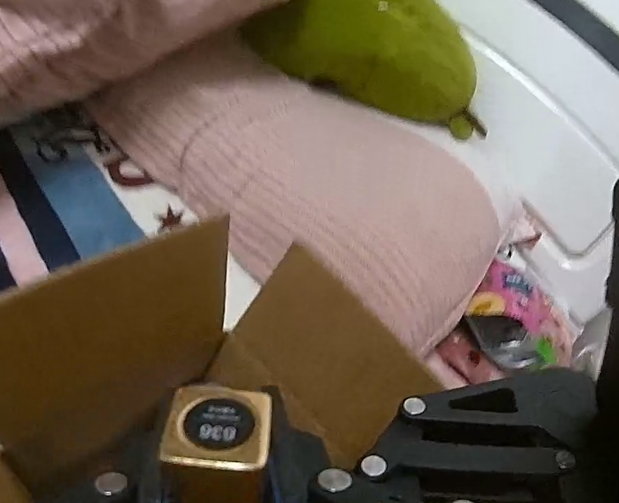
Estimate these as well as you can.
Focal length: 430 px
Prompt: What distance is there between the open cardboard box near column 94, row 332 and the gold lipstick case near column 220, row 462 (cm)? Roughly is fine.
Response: Best guess: 9 cm.

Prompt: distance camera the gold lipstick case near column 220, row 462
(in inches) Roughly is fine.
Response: It's roughly 3 in from the lens.

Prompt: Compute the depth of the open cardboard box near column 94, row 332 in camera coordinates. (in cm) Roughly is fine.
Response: About 15 cm.

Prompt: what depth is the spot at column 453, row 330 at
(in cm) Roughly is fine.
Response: It's about 45 cm away.

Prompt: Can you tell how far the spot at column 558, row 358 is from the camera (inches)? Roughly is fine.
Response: Roughly 20 in.

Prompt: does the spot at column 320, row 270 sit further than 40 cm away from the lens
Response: no

